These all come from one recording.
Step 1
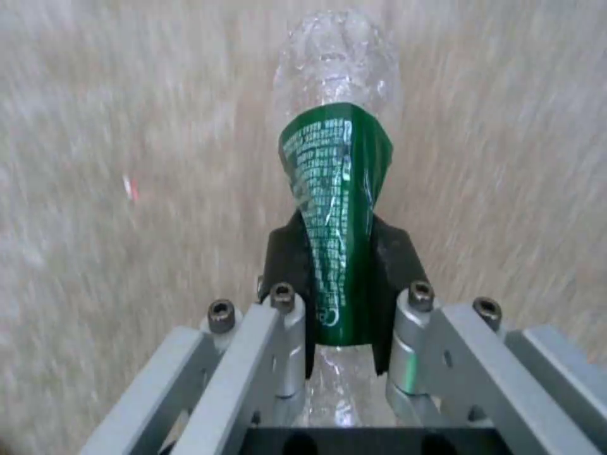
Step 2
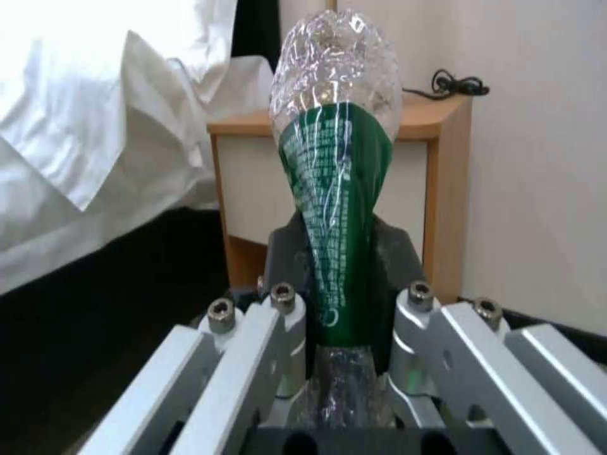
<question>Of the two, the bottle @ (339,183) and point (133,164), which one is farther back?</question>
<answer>point (133,164)</answer>
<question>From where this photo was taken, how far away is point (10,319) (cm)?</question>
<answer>44.3</answer>
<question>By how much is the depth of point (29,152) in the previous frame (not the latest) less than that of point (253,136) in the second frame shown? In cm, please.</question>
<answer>25.5</answer>
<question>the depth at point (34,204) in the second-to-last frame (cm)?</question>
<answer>22.2</answer>
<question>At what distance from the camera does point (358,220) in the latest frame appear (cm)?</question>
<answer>10.8</answer>
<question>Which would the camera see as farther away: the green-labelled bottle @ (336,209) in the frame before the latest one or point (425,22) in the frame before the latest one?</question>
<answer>point (425,22) in the frame before the latest one</answer>
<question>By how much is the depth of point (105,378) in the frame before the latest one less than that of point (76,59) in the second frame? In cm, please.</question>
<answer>15.7</answer>
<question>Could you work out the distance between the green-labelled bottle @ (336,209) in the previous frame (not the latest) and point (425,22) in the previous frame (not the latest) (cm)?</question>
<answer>20.4</answer>
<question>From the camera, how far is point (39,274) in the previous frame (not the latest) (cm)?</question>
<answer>21.0</answer>
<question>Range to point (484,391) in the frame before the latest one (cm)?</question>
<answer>6.2</answer>
